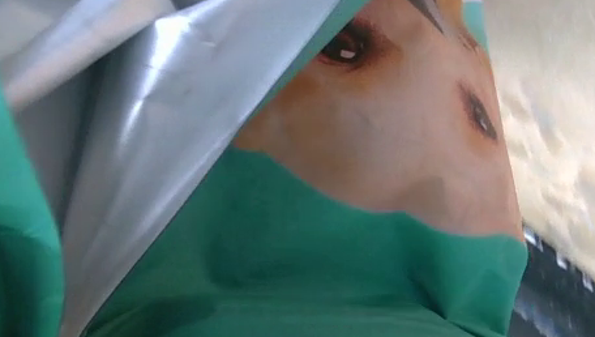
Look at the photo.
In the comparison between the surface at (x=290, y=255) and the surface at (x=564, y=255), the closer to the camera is the surface at (x=290, y=255).
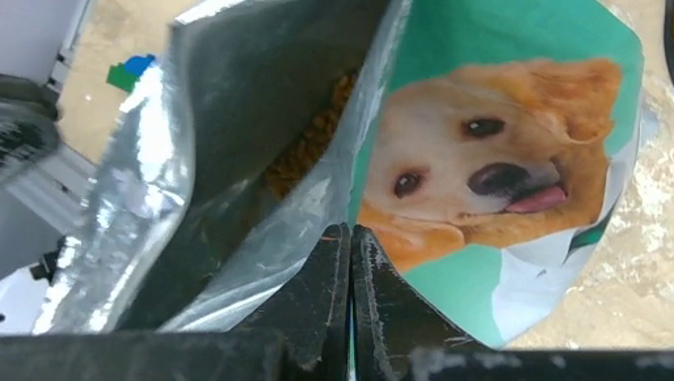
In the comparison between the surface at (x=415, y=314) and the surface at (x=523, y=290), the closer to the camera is the surface at (x=415, y=314).
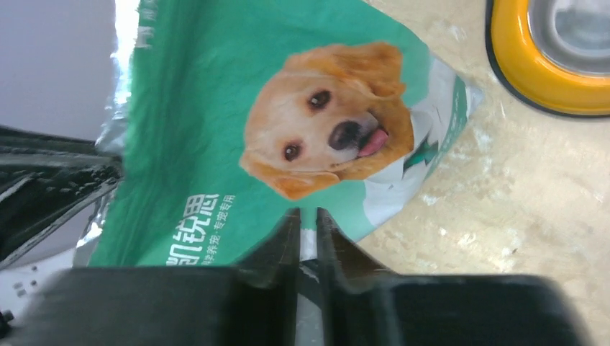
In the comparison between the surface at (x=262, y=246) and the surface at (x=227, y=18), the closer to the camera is the surface at (x=262, y=246).
